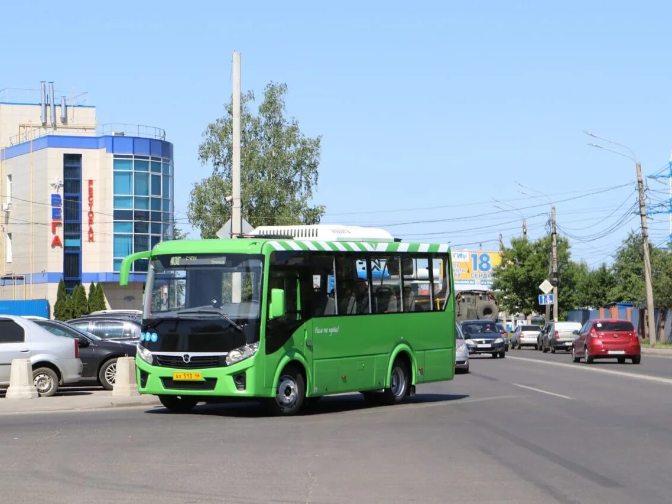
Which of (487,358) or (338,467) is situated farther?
(487,358)

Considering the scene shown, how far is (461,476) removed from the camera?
439 inches

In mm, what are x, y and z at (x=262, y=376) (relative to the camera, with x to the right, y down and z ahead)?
(-1118, 1879, 17301)

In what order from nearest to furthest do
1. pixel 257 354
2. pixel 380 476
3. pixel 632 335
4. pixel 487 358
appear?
pixel 380 476 → pixel 257 354 → pixel 632 335 → pixel 487 358

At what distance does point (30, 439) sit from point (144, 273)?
6246cm

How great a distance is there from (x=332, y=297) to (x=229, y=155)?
137 feet

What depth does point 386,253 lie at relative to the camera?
20.3m

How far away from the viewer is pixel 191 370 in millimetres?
17507

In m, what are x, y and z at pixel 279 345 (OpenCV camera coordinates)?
(-0.88, 1.44, 17.63)

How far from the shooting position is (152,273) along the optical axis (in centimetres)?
1823

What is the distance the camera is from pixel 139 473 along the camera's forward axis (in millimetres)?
11259

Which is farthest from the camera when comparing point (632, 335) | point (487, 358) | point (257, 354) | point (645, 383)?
point (487, 358)

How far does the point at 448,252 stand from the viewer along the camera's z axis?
21933mm

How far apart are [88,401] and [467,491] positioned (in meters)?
11.8

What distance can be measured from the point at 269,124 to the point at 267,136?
830 millimetres

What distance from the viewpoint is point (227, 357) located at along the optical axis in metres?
17.3

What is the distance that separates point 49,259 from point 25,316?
192 ft

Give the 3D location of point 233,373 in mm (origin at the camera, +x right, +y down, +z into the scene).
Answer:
(-1542, 1836, 17233)

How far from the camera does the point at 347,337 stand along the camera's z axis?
1925 cm

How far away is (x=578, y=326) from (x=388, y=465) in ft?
150

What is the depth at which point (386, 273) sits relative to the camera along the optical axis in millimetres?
20293

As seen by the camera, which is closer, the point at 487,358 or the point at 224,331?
the point at 224,331

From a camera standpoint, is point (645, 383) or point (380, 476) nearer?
point (380, 476)
